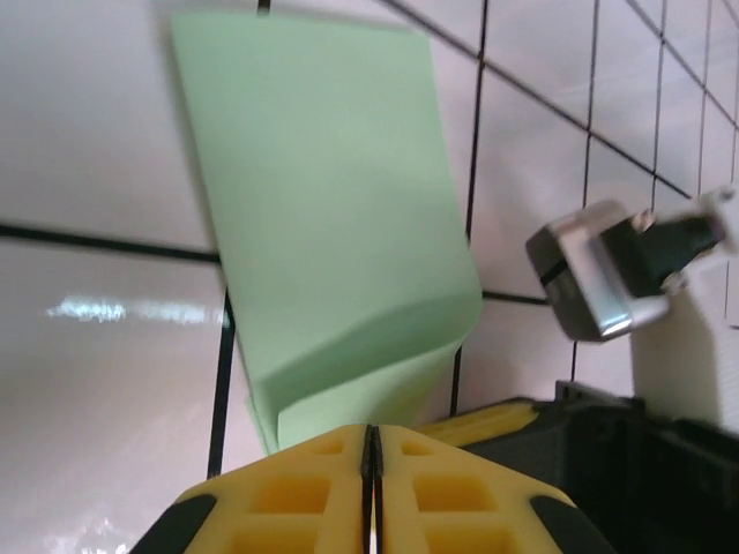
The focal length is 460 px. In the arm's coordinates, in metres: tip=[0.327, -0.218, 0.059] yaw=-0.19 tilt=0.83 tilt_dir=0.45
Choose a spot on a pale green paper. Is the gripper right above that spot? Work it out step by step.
Pale green paper: at (352, 282)
Where the gripper would land: (256, 396)
Error right in the image ≈ 0.036 m
Error up in the image ≈ 0.032 m
Image right, in the arm's axes = (cos(yaw), sin(yaw)) = (cos(-0.19), sin(-0.19)) = (0.982, -0.189)
Image up, in the arm's axes = (-sin(yaw), cos(yaw)) = (0.189, 0.982)
Move = error right × image right + error up × image up = 0.036 × (0.982, -0.189) + 0.032 × (0.189, 0.982) = (0.041, 0.025) m
Goal = tip + move = (0.327, -0.218) + (0.041, 0.025) = (0.368, -0.193) m
Length of the move = √(0.041² + 0.025²) = 0.048 m
Lined up (within 0.02 m)? 0.048 ≥ 0.02, so no
